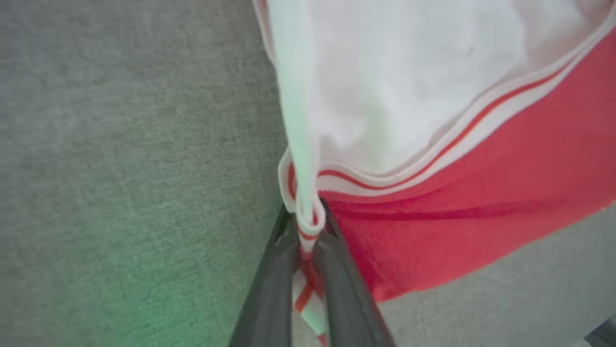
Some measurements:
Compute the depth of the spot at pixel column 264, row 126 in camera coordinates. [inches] roughly 3.2 inches
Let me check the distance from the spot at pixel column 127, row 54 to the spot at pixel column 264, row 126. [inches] roughly 1.9 inches
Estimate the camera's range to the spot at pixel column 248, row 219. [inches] roughly 3.4 inches
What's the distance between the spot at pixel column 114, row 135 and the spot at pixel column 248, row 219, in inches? roughly 2.0 inches
